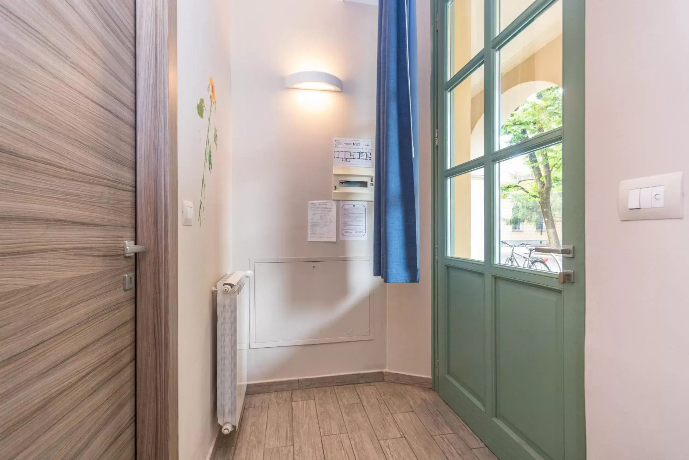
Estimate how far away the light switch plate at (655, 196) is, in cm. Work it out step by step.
Endpoints: (618, 196), (683, 196)
Physical span: about 16.6 cm
Apparent span = 683 - 618 = 65 px
Focal length: about 290 px
Depth = focal length * physical span / apparent span = 290 * 16.6 / 65 = 74.1 cm
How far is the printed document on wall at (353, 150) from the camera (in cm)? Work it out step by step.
Endpoints: (333, 152), (372, 152)
Physical span: about 28.7 cm
Apparent span = 372 - 333 = 39 px
Depth = focal length * physical span / apparent span = 290 * 28.7 / 39 = 213.4 cm
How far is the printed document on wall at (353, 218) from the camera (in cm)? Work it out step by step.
Endpoints: (353, 201), (353, 240)
Physical span: about 28.4 cm
Apparent span = 240 - 201 = 39 px
Depth = focal length * physical span / apparent span = 290 * 28.4 / 39 = 211.2 cm
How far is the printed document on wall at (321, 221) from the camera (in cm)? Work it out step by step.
Endpoints: (321, 200), (321, 241)
Physical span: about 29.7 cm
Apparent span = 241 - 200 = 41 px
Depth = focal length * physical span / apparent span = 290 * 29.7 / 41 = 210.1 cm
